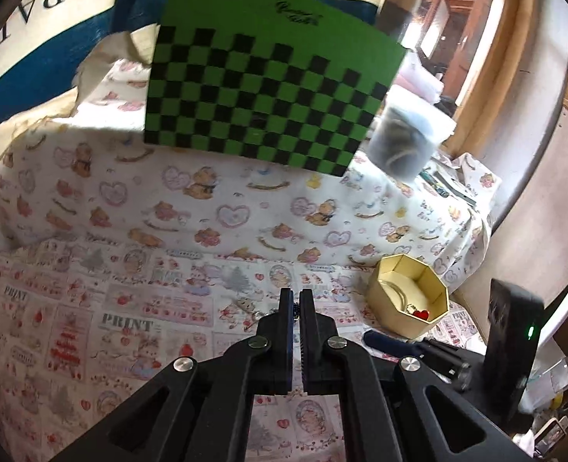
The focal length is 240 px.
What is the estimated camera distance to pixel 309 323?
0.288ft

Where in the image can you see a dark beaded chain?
[295, 316]

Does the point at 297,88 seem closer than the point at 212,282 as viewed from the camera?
Yes

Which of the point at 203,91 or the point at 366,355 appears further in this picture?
the point at 203,91

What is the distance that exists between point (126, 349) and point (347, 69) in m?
0.284

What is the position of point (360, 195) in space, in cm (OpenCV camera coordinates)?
(8.4, -3.9, 25.2)

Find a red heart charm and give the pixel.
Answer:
(421, 315)

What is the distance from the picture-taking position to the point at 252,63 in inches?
4.96

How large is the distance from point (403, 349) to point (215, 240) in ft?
0.751

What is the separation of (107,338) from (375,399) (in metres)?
0.217

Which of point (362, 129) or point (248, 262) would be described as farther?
point (248, 262)

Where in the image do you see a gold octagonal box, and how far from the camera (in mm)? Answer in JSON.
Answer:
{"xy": [408, 298], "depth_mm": 309}

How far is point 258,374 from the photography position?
2.65 inches

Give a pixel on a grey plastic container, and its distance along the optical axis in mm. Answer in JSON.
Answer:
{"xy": [404, 141], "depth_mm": 234}

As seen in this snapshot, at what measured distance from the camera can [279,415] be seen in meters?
0.160

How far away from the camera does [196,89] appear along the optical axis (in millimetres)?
132

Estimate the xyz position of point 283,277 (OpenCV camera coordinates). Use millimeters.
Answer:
(-1, 56, 284)

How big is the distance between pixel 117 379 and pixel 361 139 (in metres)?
0.289

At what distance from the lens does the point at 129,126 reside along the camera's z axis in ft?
0.534

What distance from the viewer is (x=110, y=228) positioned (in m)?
0.219

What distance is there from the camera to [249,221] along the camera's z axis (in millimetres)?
254
